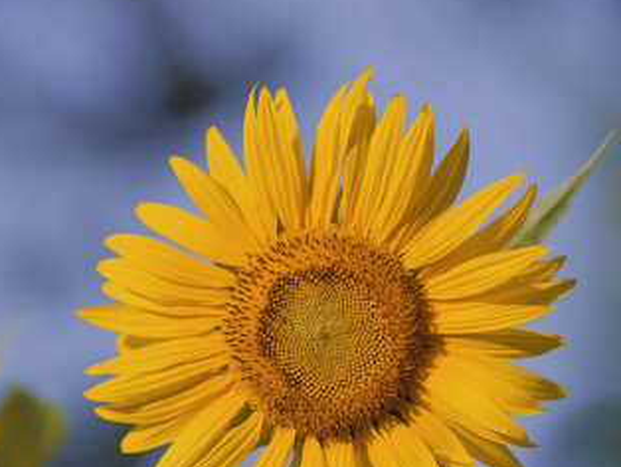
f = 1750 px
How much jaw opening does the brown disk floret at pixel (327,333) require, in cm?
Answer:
6.4 centimetres.
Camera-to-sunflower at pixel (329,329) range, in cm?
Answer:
57.3 centimetres.
